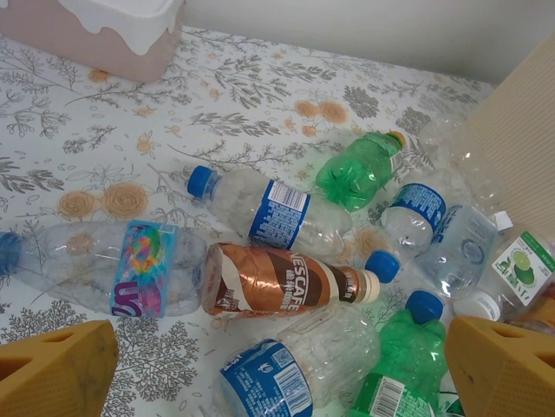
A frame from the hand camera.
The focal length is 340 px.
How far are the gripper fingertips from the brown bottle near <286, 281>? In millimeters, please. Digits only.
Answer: 178
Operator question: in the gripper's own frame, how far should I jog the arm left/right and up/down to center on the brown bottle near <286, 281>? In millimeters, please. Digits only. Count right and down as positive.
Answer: 7, 96
